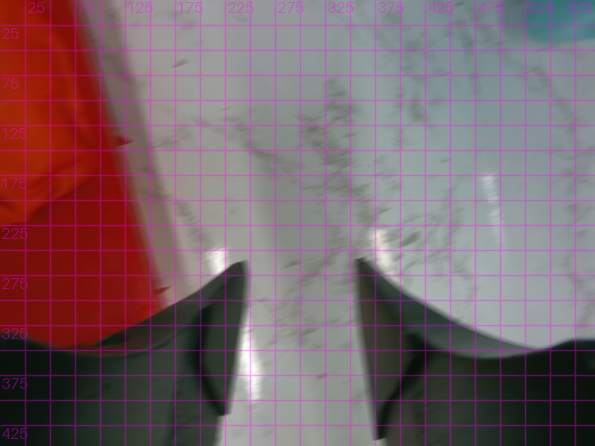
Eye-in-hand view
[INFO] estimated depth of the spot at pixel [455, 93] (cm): 38.7
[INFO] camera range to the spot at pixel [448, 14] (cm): 38.2
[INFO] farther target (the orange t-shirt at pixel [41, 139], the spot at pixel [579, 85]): spot at pixel [579, 85]
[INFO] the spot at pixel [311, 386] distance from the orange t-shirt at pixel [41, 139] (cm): 34.8
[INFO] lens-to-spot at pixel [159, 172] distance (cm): 36.0
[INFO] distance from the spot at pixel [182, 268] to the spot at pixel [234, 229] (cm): 6.6
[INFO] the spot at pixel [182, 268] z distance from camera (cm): 36.6
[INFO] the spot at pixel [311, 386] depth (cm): 38.5
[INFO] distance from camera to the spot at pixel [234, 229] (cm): 37.0
